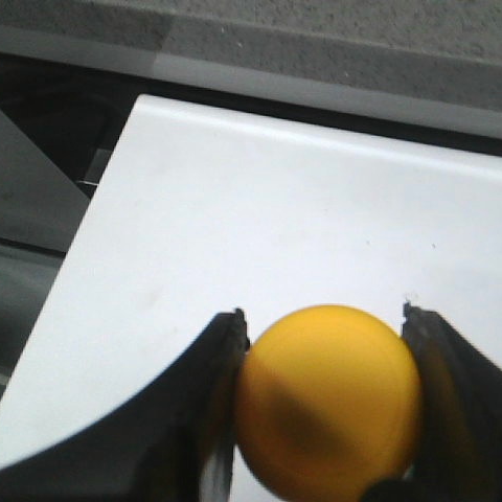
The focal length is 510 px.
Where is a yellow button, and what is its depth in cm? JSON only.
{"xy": [328, 392], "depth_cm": 10.1}
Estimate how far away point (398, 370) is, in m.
0.104
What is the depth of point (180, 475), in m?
0.074
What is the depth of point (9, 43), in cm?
38.4
